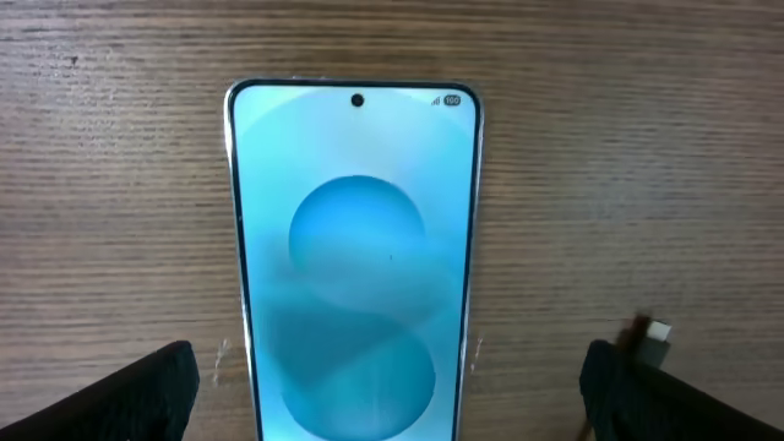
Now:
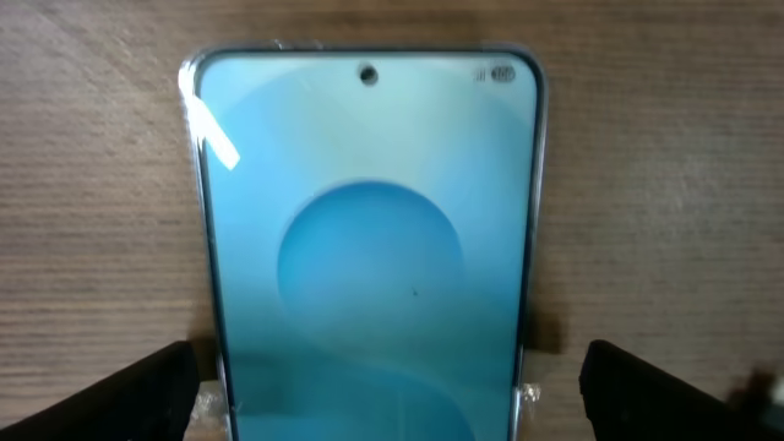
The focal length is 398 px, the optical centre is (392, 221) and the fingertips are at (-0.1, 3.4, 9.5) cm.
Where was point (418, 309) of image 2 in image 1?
[392, 270]
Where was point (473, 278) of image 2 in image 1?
[432, 248]
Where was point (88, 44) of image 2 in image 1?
[144, 70]
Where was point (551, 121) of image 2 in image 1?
[489, 131]
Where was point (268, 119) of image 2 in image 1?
[285, 130]
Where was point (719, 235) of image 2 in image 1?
[609, 215]
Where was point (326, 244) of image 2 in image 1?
[326, 220]
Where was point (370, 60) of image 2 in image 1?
[358, 89]
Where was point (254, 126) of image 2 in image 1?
[274, 135]
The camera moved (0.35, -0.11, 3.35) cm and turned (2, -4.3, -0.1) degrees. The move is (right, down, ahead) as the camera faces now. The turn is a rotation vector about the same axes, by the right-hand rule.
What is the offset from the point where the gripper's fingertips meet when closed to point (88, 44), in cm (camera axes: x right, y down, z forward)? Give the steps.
Match in image 1: (144, 70)
Lens distortion: small
Corrected for the turn = (144, 70) rotated by (-2, 4.3, 0.1) degrees = (187, 91)
Shift in x = 187 − 88 = 99 px
Pixels from centre = 187 − 392 = -205 px
Depth = (focal length × move right − pixels from centre × move ahead) ÷ shift = (398 × 0.35 − (-205) × 3.35) ÷ 99 = (139.3 − (-686.75)) ÷ 99 = 826.05 ÷ 99 = 8.3 cm
Right of the camera ≈ -6.5 cm
Down from the camera ≈ -3.8 cm
Offset = (right, down, depth) − fingertips = (-6.5, -3.8, 8.3) − (-0.1, 3.4, 9.5) = (-6.4, -7.2, -1.2) cm
Between the fingers? no
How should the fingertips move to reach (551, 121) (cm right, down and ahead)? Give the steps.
Match in image 1: (489, 131)
Lens distortion: small
Corrected for the turn = (489, 131) rotated by (-2, 4.3, 0.1) degrees = (521, 144)
Shift in x = 521 − 551 = -30 px
Pixels from centre = 521 − 392 = 129 px
Depth = (focal length × move right − pixels from centre × move ahead) ÷ shift = (398 × 0.35 − 129 × 3.35) ÷ (-30) = (139.3 − 432.15) ÷ (-30) = -292.85 ÷ (-30) = 9.8 cm
Right of the camera = (x − centre x) × depth ÷ focal length = (551 − 392) × 9.8 ÷ 398 = 3.9 cm
Down from the camera = (y − centre y) × depth ÷ focal length = (121 − 221) × 9.8 ÷ 398 = -2.5 cm
Offset = (right, down, depth) − fingertips = (3.9, -2.5, 9.8) − (-0.1, 3.4, 9.5) = (4.0, -5.9, 0.3) cm
Between the fingers? no
